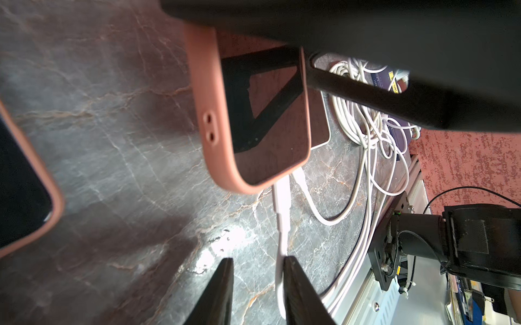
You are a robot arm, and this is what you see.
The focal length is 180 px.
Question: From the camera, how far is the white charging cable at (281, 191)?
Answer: Approx. 8.0 cm

